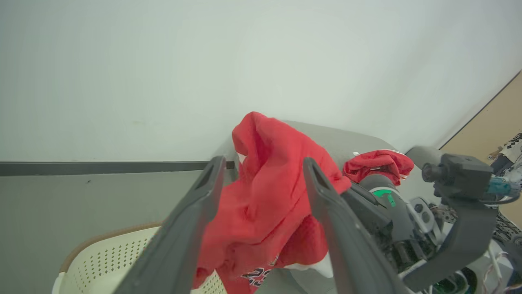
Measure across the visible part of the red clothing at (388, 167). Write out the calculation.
Actual span ≈ 19.3 cm
Edge pixels: (344, 164), (412, 169)
Span in the image = sqrt((412 - 344)^2 + (169 - 164)^2) = 68 px
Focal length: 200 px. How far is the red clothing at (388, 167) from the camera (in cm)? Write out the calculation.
Depth = focal length * actual span / span in the image = 200 * 19.3 / 68 = 56.8 cm
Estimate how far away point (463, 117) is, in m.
1.39
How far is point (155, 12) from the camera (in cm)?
40.6
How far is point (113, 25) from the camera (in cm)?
38.7
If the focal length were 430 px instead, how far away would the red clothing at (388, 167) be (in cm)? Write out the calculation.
Depth = focal length * actual span / span in the image = 430 * 19.3 / 68 = 122.0 cm
